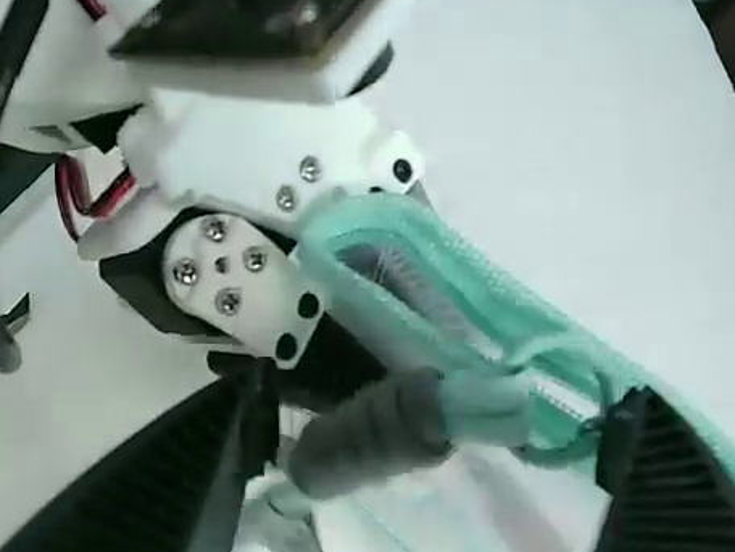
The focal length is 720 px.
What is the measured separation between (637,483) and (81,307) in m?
0.27

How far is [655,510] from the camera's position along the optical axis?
9.4 centimetres

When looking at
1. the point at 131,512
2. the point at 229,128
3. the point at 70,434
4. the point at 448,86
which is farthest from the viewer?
the point at 448,86

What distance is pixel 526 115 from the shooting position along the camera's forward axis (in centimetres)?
45.5

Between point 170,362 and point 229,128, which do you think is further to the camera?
point 170,362

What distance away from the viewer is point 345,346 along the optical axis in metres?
0.17

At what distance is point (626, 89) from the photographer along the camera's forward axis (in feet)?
1.64

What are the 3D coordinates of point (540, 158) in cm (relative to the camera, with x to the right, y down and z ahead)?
(10.5, -7.1, 44.8)

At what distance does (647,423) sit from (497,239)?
30.5 cm

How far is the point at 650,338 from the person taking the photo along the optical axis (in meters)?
0.43

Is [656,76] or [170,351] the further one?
[656,76]

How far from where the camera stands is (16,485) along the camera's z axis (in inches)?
11.25

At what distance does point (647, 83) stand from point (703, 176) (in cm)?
7.4

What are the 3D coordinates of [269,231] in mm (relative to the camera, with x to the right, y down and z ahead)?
(-22, -10, 161)

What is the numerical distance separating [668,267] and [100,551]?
432mm

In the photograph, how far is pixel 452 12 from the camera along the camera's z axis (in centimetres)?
46.0

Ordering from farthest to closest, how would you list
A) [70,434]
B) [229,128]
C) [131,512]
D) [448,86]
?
[448,86] > [70,434] > [229,128] > [131,512]

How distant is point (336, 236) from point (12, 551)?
0.09m

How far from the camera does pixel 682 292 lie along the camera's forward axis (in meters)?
0.46

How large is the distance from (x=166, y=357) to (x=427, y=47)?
9.71 inches

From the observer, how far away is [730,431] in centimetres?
43.5

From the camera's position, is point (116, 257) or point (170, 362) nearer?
point (116, 257)

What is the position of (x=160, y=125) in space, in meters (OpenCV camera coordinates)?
(-0.041, -0.030, 0.141)
